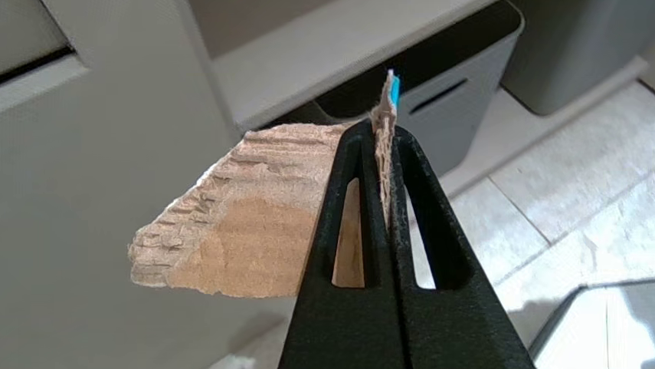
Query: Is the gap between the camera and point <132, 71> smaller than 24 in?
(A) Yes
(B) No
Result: (A) Yes
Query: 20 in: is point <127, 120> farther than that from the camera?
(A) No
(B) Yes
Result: (A) No
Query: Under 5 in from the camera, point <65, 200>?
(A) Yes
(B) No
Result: (B) No
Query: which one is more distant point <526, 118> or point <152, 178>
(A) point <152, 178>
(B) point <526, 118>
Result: (B) point <526, 118>
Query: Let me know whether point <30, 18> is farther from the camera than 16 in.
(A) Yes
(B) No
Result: (B) No
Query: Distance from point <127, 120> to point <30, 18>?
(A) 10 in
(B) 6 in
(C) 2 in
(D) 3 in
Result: (D) 3 in
